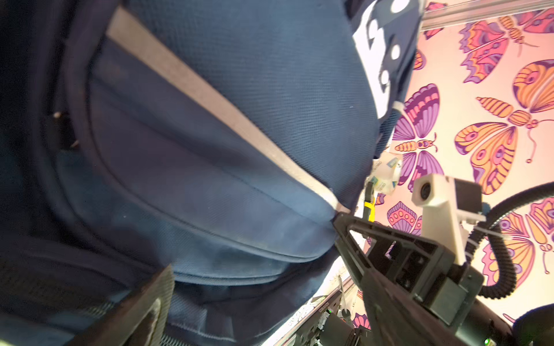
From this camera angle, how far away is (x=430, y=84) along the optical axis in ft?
1.914

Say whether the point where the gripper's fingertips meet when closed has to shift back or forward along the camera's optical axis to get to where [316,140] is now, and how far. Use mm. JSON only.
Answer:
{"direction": "forward", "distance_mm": 38}

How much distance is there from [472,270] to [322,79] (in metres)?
0.175

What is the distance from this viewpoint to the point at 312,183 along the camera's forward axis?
141 mm

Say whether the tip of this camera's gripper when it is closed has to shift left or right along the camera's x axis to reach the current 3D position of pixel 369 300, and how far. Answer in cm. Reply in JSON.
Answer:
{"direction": "right", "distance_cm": 5.0}

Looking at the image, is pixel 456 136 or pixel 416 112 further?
pixel 416 112

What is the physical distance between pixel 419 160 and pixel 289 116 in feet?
2.170

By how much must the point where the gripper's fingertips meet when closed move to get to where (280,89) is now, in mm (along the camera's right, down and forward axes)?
(8, -89, 4)

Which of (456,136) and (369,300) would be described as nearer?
(369,300)

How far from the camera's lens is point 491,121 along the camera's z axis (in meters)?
0.498

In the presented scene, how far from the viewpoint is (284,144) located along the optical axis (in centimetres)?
11.5

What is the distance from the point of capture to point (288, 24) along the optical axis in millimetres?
88

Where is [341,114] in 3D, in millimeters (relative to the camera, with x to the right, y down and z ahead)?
(56, -38, 143)

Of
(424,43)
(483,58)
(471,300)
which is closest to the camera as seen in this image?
(471,300)

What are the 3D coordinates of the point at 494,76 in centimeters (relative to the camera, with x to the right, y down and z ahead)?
(58.8, -22.1, 49.9)

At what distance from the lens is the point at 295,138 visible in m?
0.119

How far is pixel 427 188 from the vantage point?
204mm

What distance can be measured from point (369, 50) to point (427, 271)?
0.184 m

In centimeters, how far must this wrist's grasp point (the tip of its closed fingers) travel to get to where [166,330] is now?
6.4

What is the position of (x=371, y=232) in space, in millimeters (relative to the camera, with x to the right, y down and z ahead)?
(95, 53, 175)

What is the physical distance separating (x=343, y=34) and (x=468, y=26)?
0.726 m

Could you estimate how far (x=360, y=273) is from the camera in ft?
0.558

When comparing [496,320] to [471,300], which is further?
[496,320]

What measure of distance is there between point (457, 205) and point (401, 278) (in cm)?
8.8

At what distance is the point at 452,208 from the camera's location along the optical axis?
0.591 ft

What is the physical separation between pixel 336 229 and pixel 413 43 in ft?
0.817

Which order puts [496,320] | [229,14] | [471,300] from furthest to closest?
[496,320] > [471,300] > [229,14]
